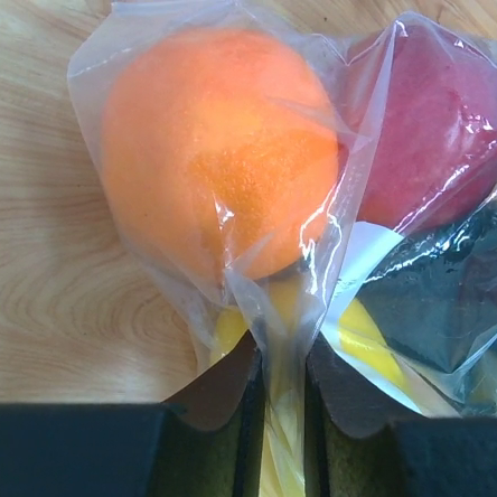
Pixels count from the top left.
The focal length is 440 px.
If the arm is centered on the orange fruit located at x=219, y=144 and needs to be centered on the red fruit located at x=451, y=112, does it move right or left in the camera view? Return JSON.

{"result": "right"}

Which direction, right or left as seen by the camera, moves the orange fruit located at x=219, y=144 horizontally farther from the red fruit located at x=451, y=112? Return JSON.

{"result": "left"}

